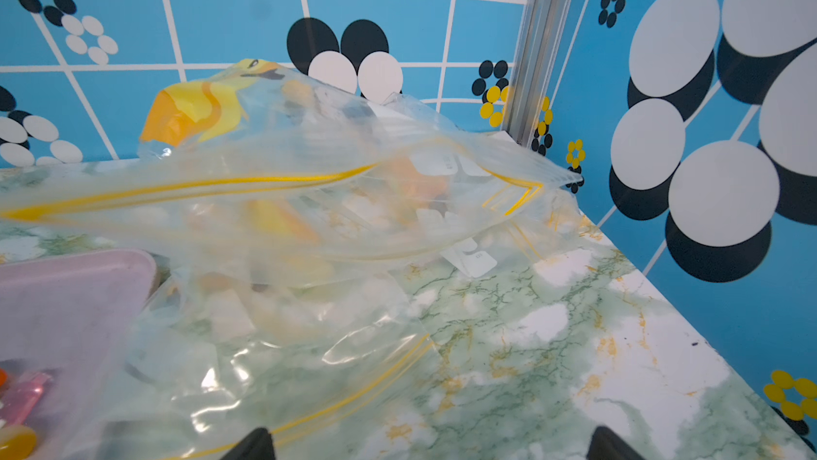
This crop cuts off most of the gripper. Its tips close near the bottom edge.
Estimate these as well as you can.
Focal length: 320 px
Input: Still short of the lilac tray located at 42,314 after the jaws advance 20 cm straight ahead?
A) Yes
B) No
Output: B
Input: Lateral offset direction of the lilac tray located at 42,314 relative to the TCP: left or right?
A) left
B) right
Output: A
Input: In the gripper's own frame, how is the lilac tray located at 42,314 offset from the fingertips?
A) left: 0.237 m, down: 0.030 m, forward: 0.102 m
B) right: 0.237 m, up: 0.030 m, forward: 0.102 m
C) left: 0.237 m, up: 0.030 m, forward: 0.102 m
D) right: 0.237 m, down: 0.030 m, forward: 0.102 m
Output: A
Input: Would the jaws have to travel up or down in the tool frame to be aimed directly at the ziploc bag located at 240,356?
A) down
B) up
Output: A
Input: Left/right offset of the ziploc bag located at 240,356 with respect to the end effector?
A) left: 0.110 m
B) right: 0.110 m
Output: A
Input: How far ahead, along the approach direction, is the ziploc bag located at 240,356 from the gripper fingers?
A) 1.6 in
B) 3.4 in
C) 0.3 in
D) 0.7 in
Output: B
